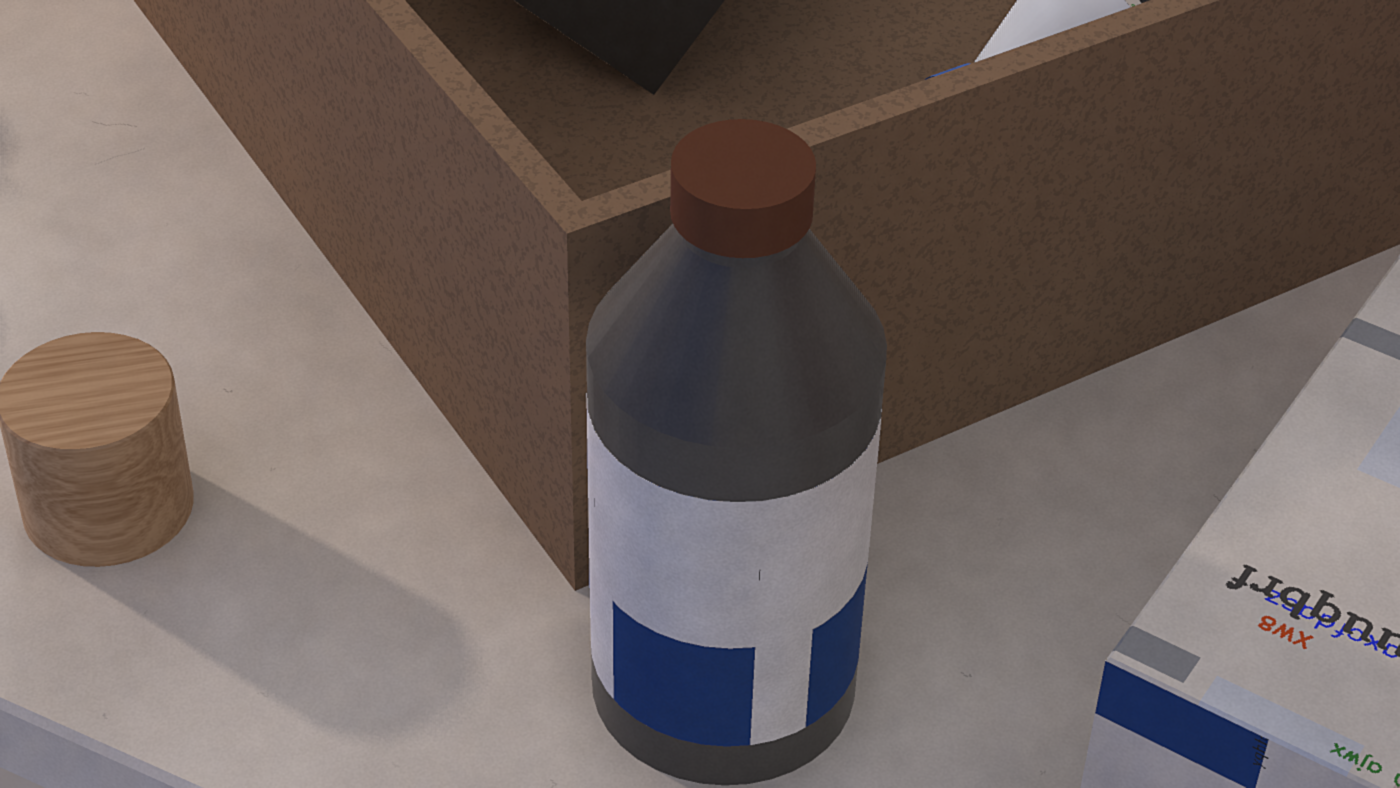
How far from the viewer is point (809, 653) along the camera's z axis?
0.58 metres

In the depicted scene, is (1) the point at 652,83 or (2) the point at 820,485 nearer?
(2) the point at 820,485

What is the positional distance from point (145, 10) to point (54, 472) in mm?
250

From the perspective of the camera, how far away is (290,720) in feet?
2.04

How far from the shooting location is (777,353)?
0.53 metres

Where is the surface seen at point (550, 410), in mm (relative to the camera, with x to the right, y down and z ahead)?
(-37, 4, 623)

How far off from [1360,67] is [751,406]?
25.6cm

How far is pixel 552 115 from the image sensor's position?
797mm

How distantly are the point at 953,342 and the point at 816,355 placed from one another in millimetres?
149

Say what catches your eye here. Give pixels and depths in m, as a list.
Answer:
- bottle (731, 471): 0.536 m

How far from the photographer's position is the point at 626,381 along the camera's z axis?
538 millimetres

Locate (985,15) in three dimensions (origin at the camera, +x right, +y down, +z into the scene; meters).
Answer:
(0.095, -0.126, 0.842)

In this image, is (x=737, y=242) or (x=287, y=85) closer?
(x=737, y=242)

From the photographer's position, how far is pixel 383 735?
618 millimetres

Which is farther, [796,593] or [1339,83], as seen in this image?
[1339,83]

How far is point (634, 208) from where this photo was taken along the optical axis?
0.58 m

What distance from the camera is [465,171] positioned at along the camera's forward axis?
61.7 centimetres

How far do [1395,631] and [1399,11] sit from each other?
8.38 inches
